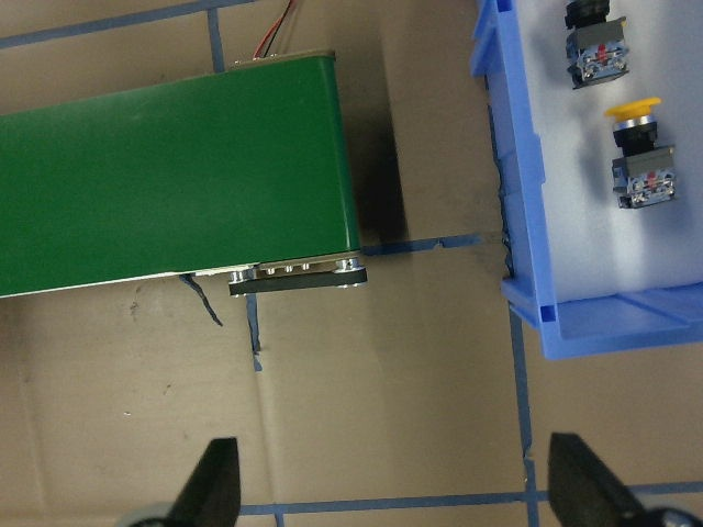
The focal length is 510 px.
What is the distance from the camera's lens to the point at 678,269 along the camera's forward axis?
1.328 feet

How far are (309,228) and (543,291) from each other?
178 mm

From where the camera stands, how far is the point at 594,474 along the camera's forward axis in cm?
12.0

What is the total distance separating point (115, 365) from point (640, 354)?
490 mm

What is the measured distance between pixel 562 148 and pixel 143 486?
50.5 cm

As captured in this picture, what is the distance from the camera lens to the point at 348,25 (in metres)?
0.450

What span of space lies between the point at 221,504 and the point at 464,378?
0.366 meters

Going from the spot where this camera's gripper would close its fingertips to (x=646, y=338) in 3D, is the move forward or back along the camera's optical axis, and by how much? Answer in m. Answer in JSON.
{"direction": "forward", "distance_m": 0.149}

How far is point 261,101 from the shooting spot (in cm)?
39.4

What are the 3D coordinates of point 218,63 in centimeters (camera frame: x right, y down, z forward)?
(-12.4, -18.4, 46.7)

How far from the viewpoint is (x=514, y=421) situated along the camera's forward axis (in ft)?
1.520

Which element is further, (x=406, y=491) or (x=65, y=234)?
(x=406, y=491)

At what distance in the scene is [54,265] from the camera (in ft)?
1.402

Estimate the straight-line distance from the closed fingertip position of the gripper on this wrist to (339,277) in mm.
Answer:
242

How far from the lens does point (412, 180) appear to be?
455mm

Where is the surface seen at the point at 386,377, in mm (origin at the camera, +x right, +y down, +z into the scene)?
(30, 105, 474)

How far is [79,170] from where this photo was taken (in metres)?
0.419

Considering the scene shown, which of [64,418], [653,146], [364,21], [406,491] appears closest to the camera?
[653,146]

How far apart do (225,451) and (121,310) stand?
16.29 inches

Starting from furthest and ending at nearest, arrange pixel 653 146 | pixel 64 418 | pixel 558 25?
pixel 64 418 > pixel 558 25 > pixel 653 146

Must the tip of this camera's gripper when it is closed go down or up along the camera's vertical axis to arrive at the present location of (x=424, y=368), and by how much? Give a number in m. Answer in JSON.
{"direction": "down", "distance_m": 0.039}

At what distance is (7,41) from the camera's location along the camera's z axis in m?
0.490

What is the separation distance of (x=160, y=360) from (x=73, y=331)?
0.095 meters

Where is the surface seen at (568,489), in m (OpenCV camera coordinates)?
(0.056, 0.059, 0.133)

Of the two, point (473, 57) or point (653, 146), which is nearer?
point (653, 146)

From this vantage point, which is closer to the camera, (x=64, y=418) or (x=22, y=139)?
(x=22, y=139)

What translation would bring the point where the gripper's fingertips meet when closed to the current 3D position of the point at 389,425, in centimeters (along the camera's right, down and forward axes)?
(2.1, 9.4, 31.7)
